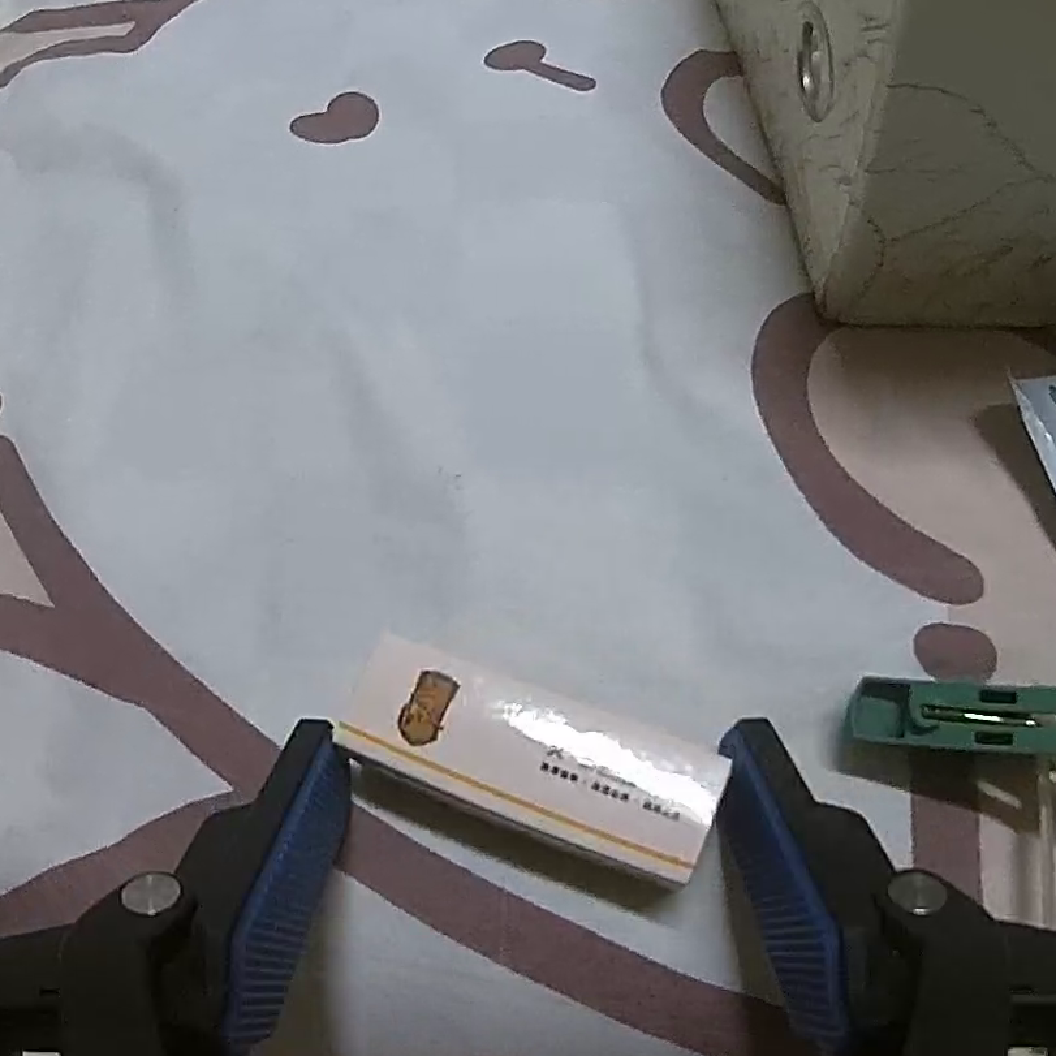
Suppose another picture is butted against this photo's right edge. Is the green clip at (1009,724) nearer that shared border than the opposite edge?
yes
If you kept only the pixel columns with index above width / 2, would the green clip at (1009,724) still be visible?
yes
